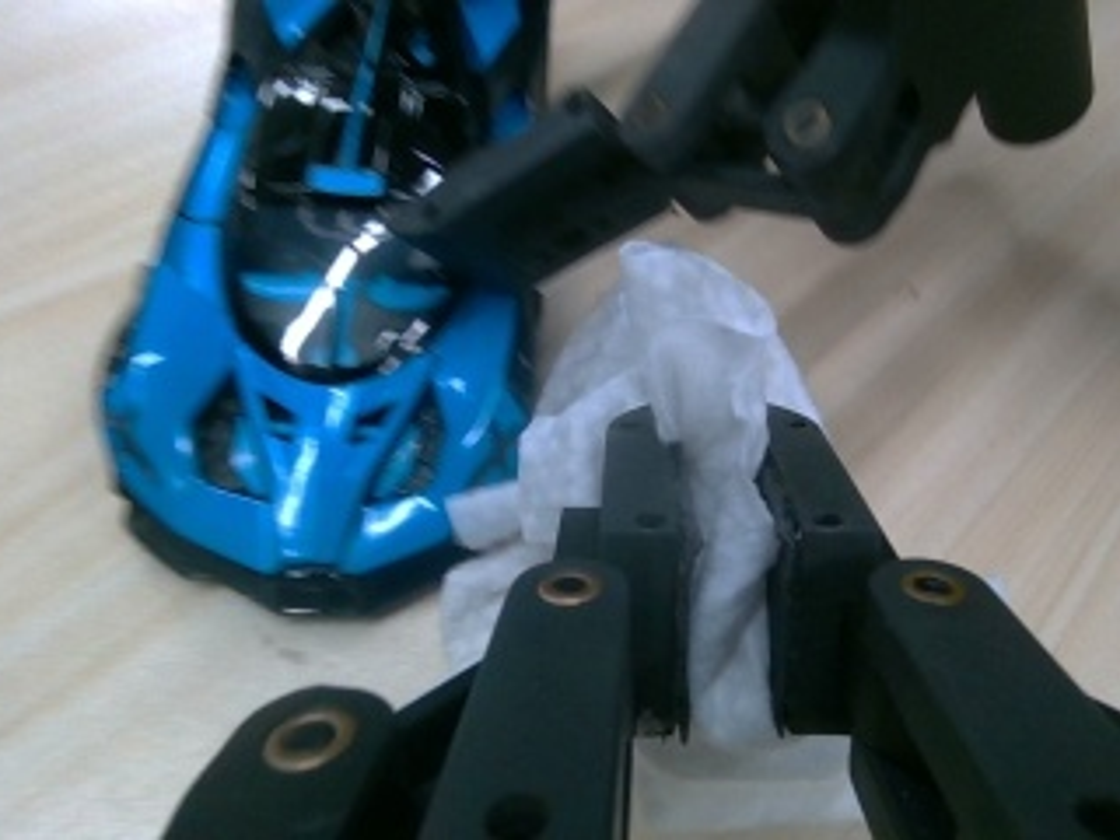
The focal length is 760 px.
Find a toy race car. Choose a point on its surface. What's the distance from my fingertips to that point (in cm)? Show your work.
Where the fingertips would meet: at (699, 470), depth ≈ 11.4 cm
Toy race car: at (316, 386), depth ≈ 12.3 cm
Forward = object depth - fingertip depth = 12.3 - 11.4 = 0.9 cm
Right of the fingertips ≈ -6.1 cm
Down from the fingertips ≈ -1.3 cm
Straight-line distance = sqrt(forward^2 + right^2 + down^2) = sqrt(0.9^2 + (-6.1)^2 + (-1.3)^2) = 6.3 cm
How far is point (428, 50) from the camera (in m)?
0.151
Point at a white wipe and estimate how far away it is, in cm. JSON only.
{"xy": [677, 351], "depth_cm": 8.7}
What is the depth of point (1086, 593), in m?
0.149
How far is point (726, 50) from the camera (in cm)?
9.5
